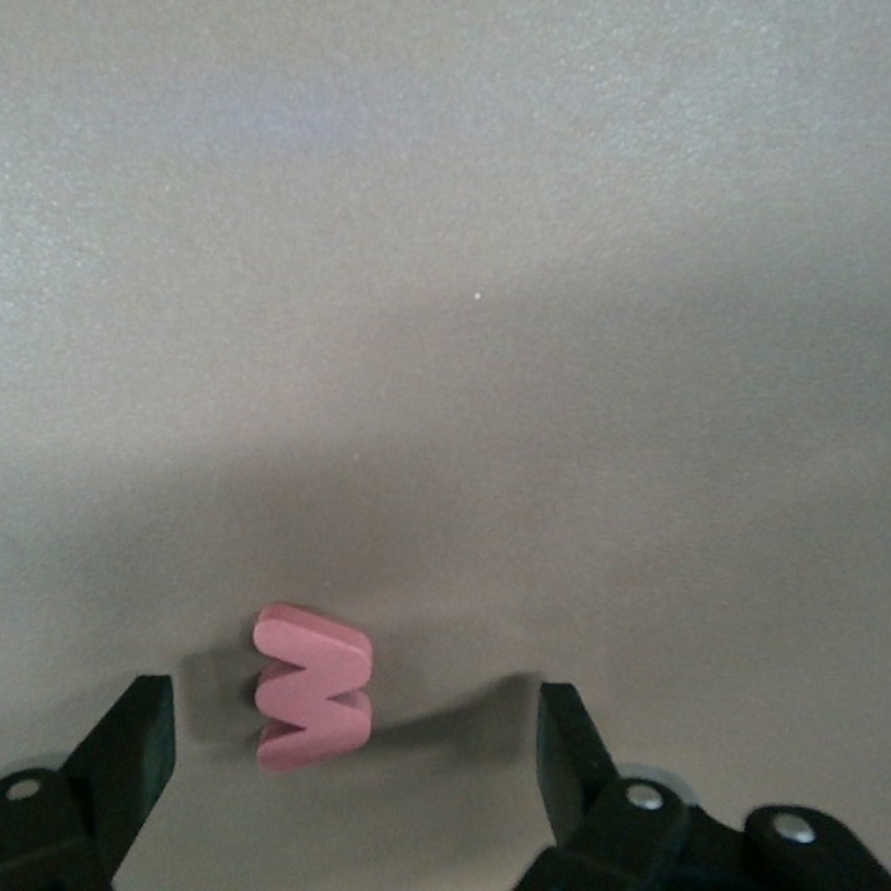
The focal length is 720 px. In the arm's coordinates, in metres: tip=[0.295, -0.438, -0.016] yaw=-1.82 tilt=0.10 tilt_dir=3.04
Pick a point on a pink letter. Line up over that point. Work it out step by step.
Pink letter: pixel (310, 685)
Going straight down, the gripper lands at: (355, 725)
Error right in the image ≈ -0.009 m
Error up in the image ≈ 0.017 m
Image right, in the arm's axes = (cos(yaw), sin(yaw)) = (cos(-1.82), sin(-1.82)) = (-0.247, -0.969)
Image up, in the arm's axes = (-sin(yaw), cos(yaw)) = (0.969, -0.247)
Move = error right * image right + error up * image up = -0.009 * (-0.247, -0.969) + 0.017 * (0.969, -0.247) = (0.019, 0.005) m
New position = tip + move = (0.295, -0.438) + (0.019, 0.005) = (0.314, -0.433) m
Length of the move = sqrt(0.019^2 + 0.005^2) = 0.01965 m
Lined up to begin with (within 0.02 m)? 0.01965 < 0.02, so yes
